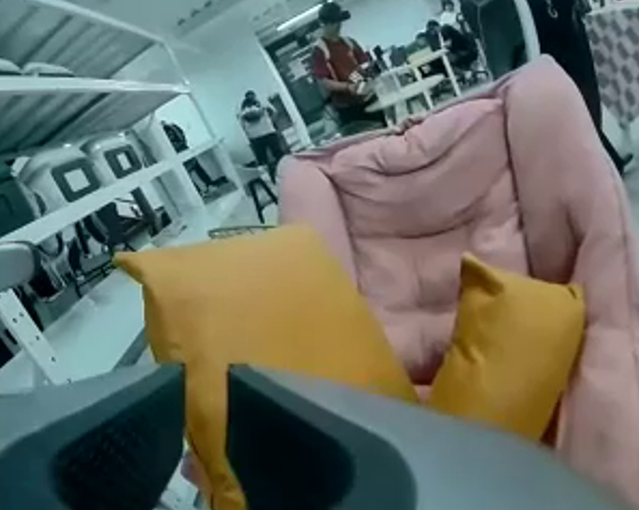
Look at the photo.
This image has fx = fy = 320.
Which one is less deep in the scene, the spot at <377, 216> or the cushion near <261, 302>?
Answer: the cushion near <261, 302>
the spot at <313, 474> vs the spot at <252, 196>, which is further away
Answer: the spot at <252, 196>
What's the distance to the spot at <467, 386> from the camera position, in inches?
Answer: 14.9 inches
How far does the cushion near <261, 302> sit from the spot at <313, 474>, in inches?
Answer: 14.7 inches
Can you tell how far the spot at <106, 194> is from the camera, in inches?
Answer: 33.0 inches
What depth does the camera see the spot at <420, 233> at, in inches?
Answer: 27.2 inches
what is distance of the spot at <3, 192> to the camera
[inches]
Answer: 22.9 inches
How far apart, point to point, are the spot at <106, 194> and the spot at <467, 386>, in inches?
Answer: 39.2 inches
